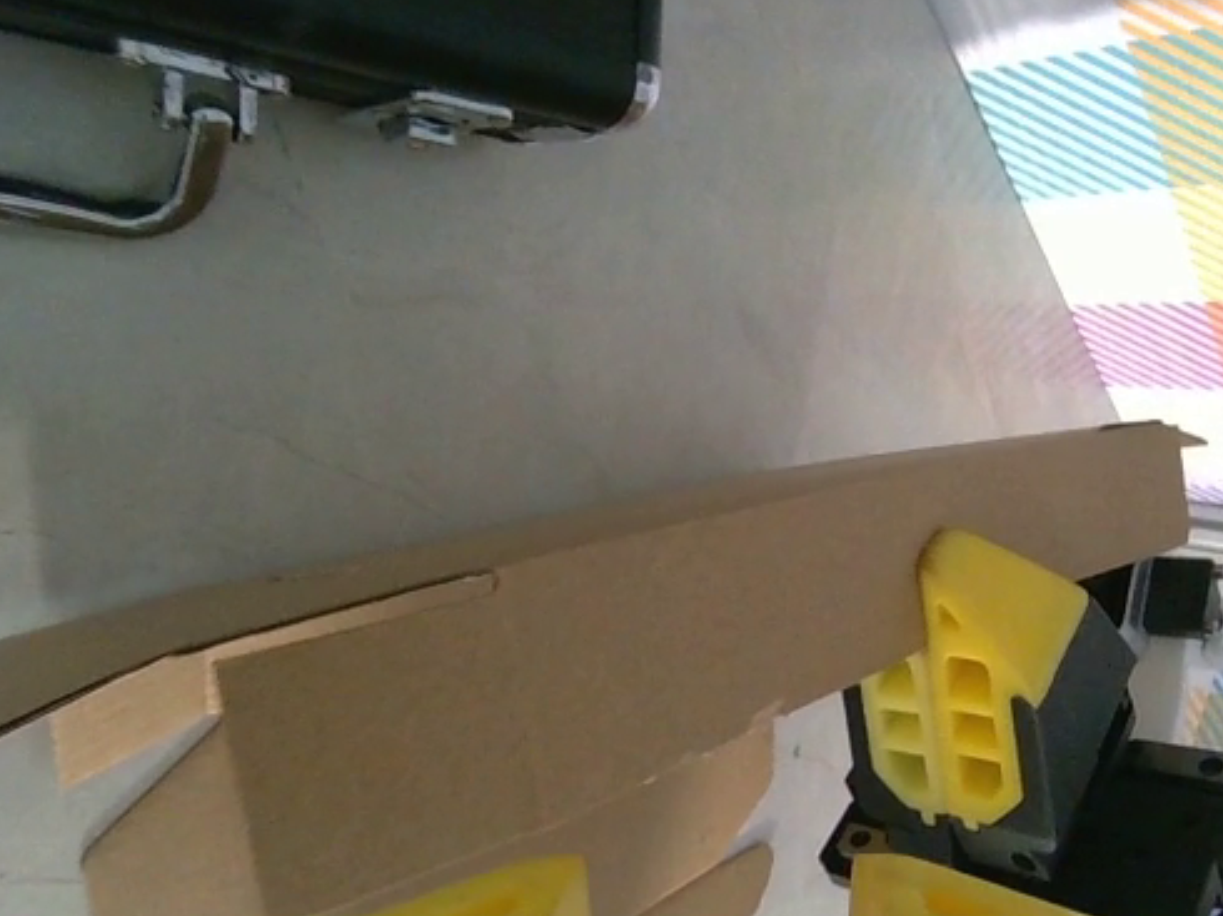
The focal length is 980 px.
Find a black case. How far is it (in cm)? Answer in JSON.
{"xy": [532, 23], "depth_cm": 22.2}
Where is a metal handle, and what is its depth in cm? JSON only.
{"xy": [21, 203], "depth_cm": 20.5}
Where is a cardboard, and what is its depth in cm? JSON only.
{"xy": [433, 715], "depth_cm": 14.0}
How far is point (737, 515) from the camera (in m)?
0.181
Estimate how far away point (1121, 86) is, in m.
0.438
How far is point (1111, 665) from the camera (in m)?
0.232
